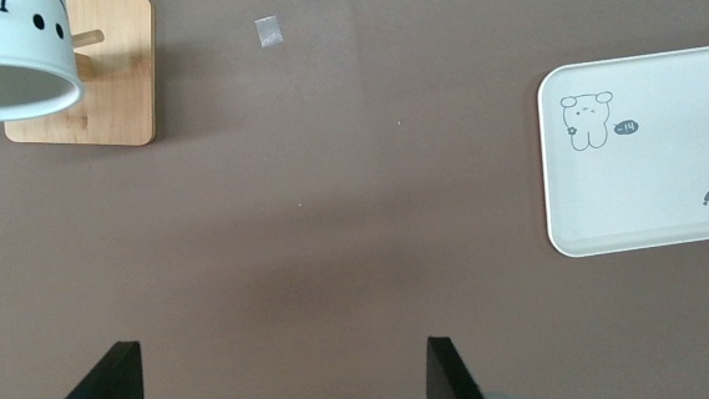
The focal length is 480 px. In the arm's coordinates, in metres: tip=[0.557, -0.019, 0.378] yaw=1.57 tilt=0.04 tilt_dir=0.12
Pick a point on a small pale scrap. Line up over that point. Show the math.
Small pale scrap: at (268, 28)
Spot straight below the gripper: (307, 178)
Gap right in the image ≈ -0.038 m
Gap up in the image ≈ 0.165 m
Image right, in the arm's axes = (cos(yaw), sin(yaw)) = (cos(1.57), sin(1.57)) = (0.001, 1.000)
Image up, in the arm's axes = (-sin(yaw), cos(yaw)) = (-1.000, 0.001)
Move = gap right × image right + gap up × image up = -0.038 × (0.001, 1.000) + 0.165 × (-1.000, 0.001) = (-0.165, -0.038) m
Goal = tip + move = (0.557, -0.019) + (-0.165, -0.038) = (0.392, -0.057) m
Length of the move = √((-0.165)² + (-0.038)²) = 0.169 m
Lined up already (within 0.02 m)? 0.169 ≥ 0.02, so no
